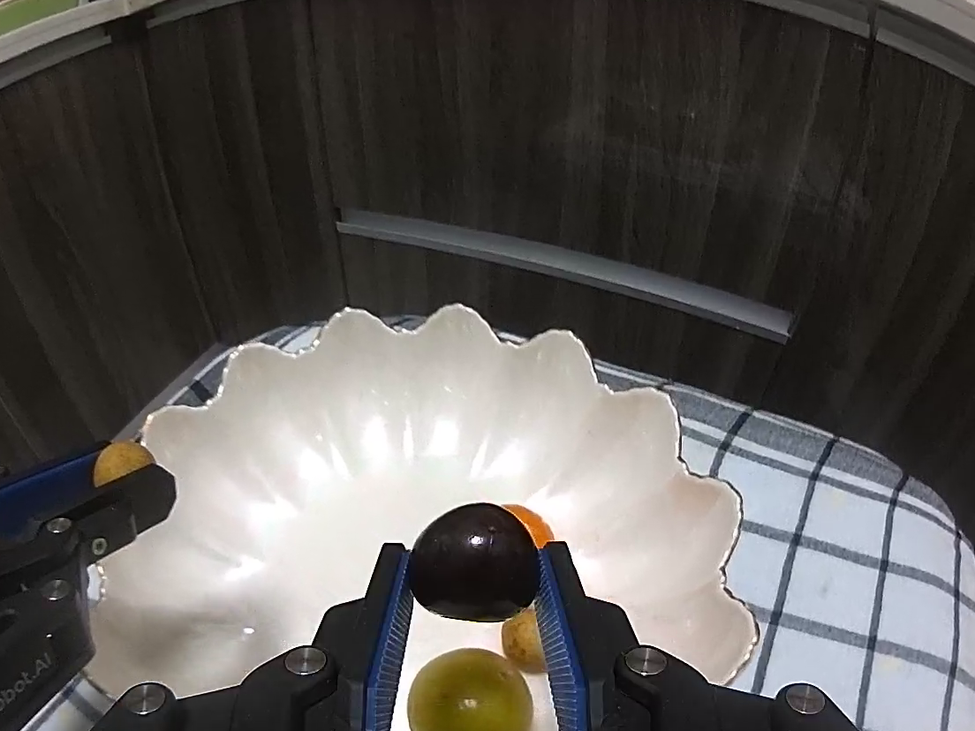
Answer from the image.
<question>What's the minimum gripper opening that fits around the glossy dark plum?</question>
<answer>2.7 cm.</answer>
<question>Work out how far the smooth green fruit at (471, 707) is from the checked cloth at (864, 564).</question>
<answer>23.8 cm.</answer>
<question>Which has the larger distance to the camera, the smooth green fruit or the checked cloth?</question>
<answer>The checked cloth.</answer>
